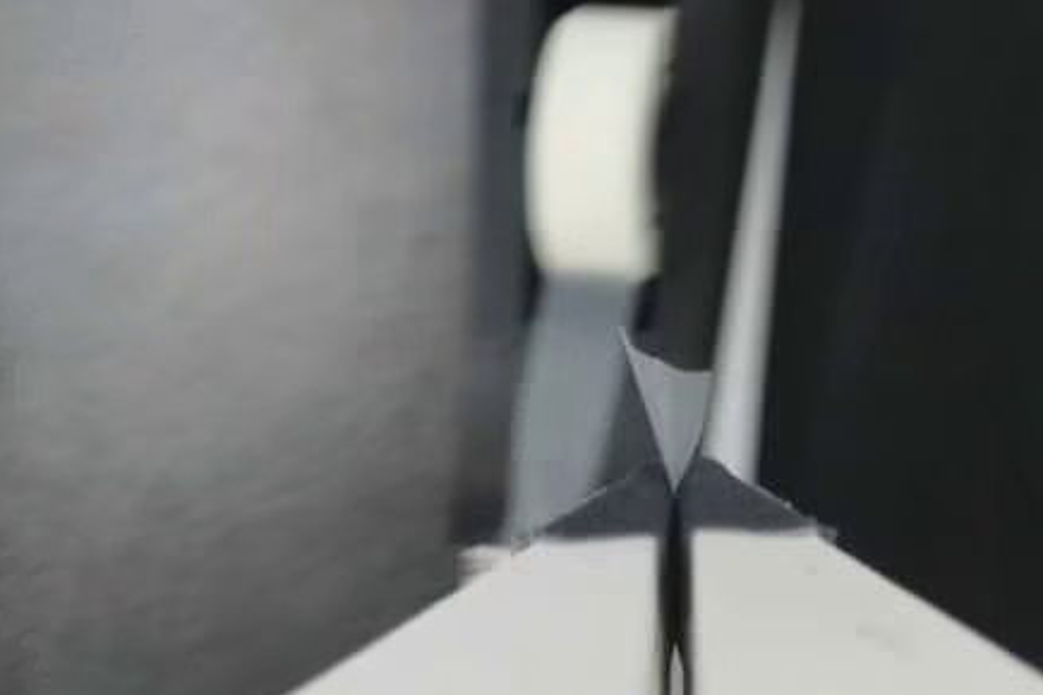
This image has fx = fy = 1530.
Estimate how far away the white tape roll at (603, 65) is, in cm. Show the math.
Real span ≈ 5.1 cm
Edge pixels: (587, 274), (605, 8)
Span in the image = √((605 − 587)² + (274 − 8)²) = 267 px
Distance = focal length × real span ÷ span in the image = 1530 × 5.1 ÷ 267 = 29.2 cm
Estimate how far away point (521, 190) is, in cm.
31.8
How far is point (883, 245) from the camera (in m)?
0.33
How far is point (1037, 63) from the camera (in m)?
0.32
